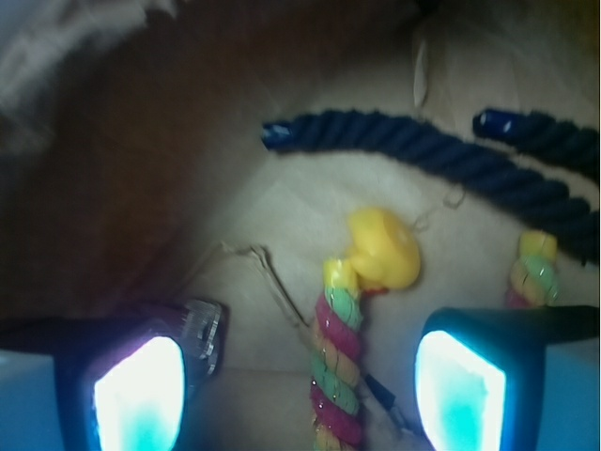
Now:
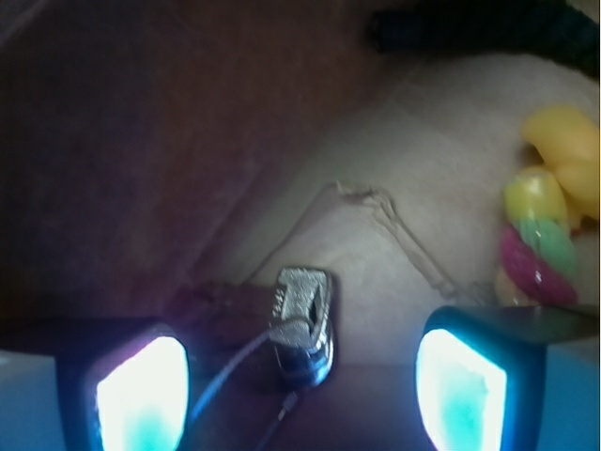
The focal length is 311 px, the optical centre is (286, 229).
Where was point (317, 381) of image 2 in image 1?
[205, 377]
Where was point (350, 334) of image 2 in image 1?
[231, 347]
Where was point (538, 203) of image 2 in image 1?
[335, 277]
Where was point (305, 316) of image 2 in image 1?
[199, 333]
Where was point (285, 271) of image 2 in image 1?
[190, 300]
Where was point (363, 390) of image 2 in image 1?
[236, 386]
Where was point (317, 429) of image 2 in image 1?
[204, 412]
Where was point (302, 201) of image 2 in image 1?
[210, 247]
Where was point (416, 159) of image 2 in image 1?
[290, 225]
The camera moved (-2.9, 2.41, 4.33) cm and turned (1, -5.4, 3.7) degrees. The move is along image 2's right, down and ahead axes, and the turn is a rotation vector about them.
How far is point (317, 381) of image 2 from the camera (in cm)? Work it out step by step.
Same point in image 1: (205, 377)
Lens distortion: small
Corrected for the turn = (205, 377) rotated by (-1, 5.4, -3.7) degrees = (245, 385)
Shift in x = 245 − 317 = -72 px
Pixels from centre = 245 − 286 = -41 px
Depth = (focal length × move right − pixels from centre × move ahead) / shift = (311 × (-2.9) − (-41) × 4.33) / (-72) = (-901.9 − (-177.53)) / (-72) = -724.37 / (-72) = 10.1 cm
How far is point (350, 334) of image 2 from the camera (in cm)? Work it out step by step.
Same point in image 1: (231, 347)
Lens distortion: small
Corrected for the turn = (231, 347) rotated by (-1, 5.4, -3.7) degrees = (268, 354)
Shift in x = 268 − 350 = -82 px
Pixels from centre = 268 − 286 = -18 px
Depth = (focal length × move right − pixels from centre × move ahead) / shift = (311 × (-2.9) − (-18) × 4.33) / (-82) = (-901.9 − (-77.94)) / (-82) = -823.96 / (-82) = 10.0 cm
